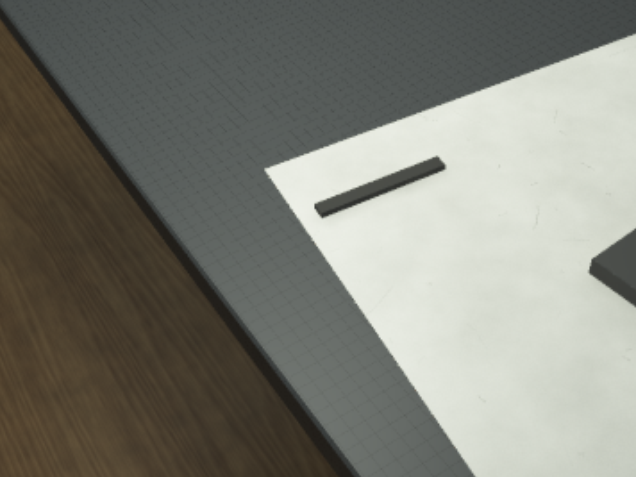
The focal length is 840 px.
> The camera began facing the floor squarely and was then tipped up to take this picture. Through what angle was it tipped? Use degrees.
45°.
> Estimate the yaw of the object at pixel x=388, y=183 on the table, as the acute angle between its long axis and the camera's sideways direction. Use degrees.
26°.
